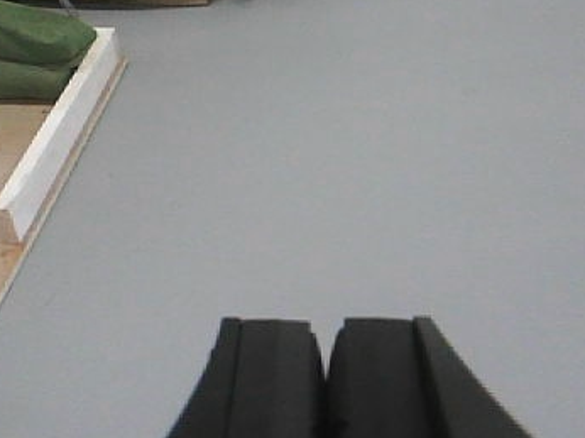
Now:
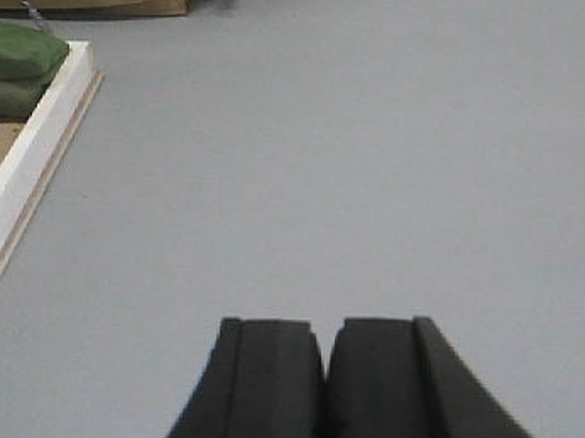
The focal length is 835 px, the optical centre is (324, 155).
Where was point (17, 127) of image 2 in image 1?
[46, 109]
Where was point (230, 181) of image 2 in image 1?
[250, 162]
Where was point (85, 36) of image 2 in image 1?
[111, 23]
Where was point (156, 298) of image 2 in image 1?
[179, 269]
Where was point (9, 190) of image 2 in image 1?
[39, 166]
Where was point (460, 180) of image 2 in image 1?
[472, 163]
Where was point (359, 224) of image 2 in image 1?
[374, 203]
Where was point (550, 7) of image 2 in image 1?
[563, 0]
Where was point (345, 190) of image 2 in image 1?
[361, 171]
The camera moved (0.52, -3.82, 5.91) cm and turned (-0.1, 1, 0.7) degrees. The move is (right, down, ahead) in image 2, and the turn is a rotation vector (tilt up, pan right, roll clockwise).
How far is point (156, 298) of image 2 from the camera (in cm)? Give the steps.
Match in image 1: (179, 269)
Lens distortion: small
With the camera's turn undone = (179, 269) rotated by (0.1, -1, -0.7) degrees = (165, 270)
Parallax in y = 270 - 298 = -28 px
Pixels from centre = 270 - 155 = 115 px
Depth = (focal length * move down - pixels from centre * move ahead) / parallax = (835 * (-3.82) - 115 * 5.91) / (-28) = (-3189.7 - 679.65) / (-28) = -3869.35 / (-28) = 138.2 cm
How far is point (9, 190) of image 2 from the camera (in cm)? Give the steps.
Match in image 1: (39, 166)
Lens distortion: small
With the camera's turn undone = (39, 166) rotated by (0.1, -1, -0.7) degrees = (23, 168)
Parallax in y = 168 - 190 = -22 px
Pixels from centre = 168 - 155 = 13 px
Depth = (focal length * move down - pixels from centre * move ahead) / parallax = (835 * (-3.82) - 13 * 5.91) / (-22) = (-3189.7 - 76.83) / (-22) = -3266.53 / (-22) = 148.5 cm
